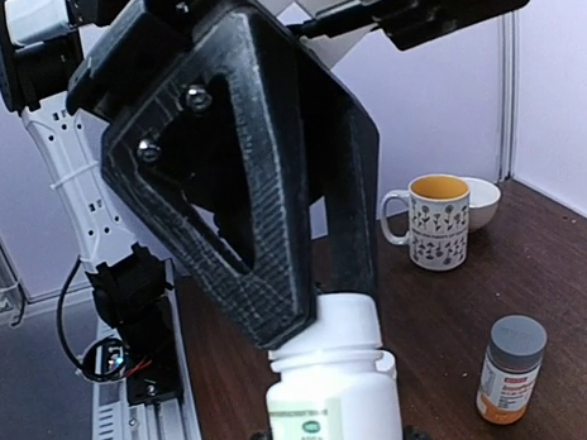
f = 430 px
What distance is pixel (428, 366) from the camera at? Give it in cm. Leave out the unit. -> 44.9
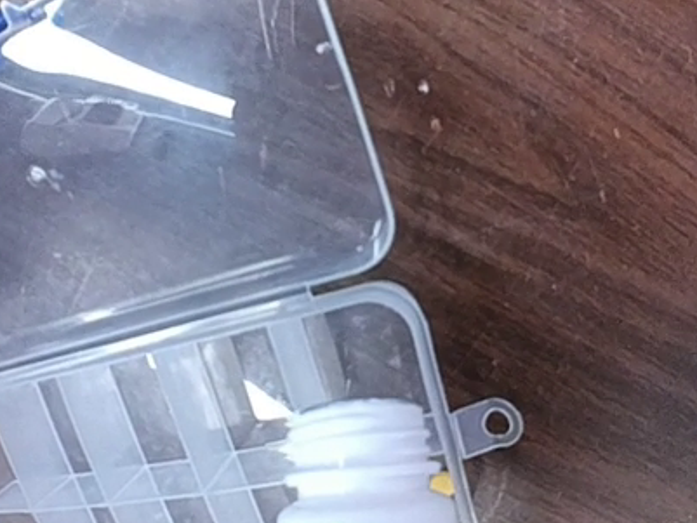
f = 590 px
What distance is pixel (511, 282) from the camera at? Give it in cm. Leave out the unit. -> 11.5
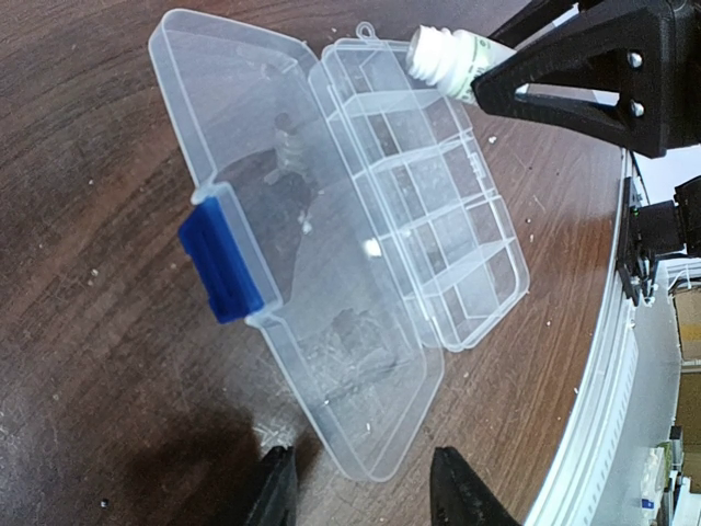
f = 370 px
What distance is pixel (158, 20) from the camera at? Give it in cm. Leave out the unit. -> 9.7
